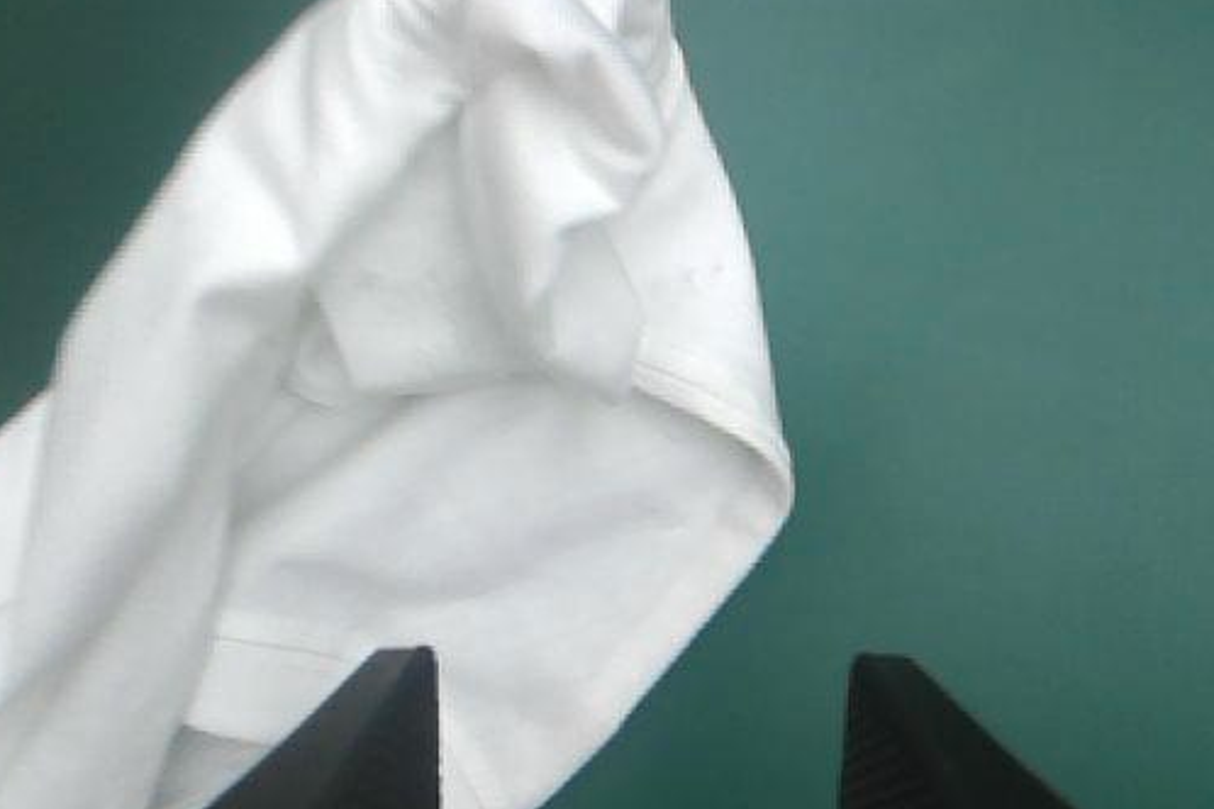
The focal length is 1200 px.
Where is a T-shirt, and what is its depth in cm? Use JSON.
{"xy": [459, 330], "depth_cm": 20.6}
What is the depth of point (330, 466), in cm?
24.3
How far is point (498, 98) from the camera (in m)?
0.177
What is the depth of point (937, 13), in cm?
24.1
